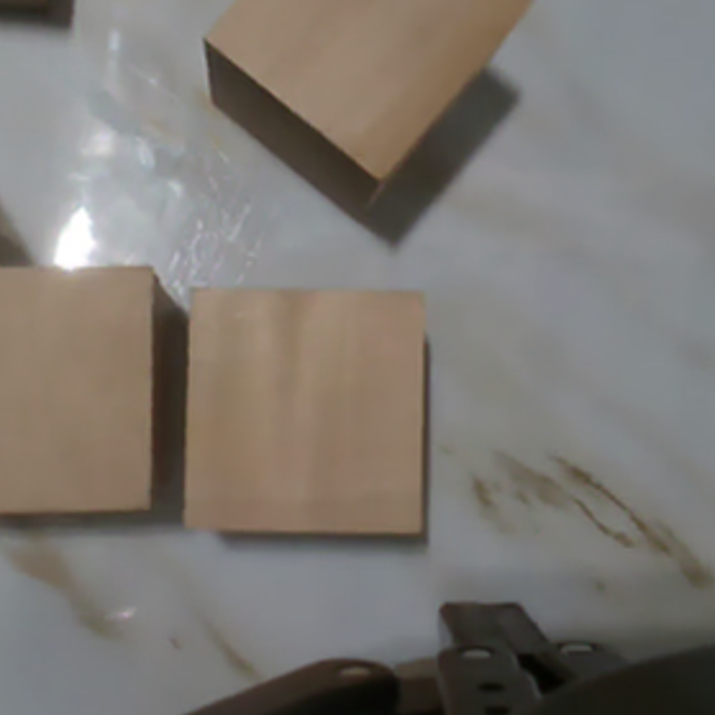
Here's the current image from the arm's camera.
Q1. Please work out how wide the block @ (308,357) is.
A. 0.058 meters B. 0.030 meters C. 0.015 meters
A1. A

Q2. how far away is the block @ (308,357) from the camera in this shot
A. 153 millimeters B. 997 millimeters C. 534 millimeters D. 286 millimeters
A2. D

